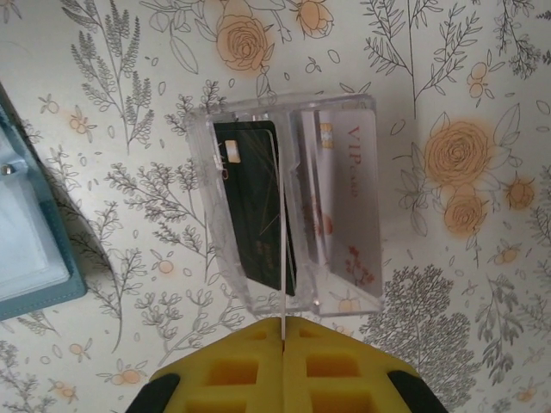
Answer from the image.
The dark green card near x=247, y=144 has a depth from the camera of 15 centimetres.
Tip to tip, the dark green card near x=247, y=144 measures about 8 centimetres.
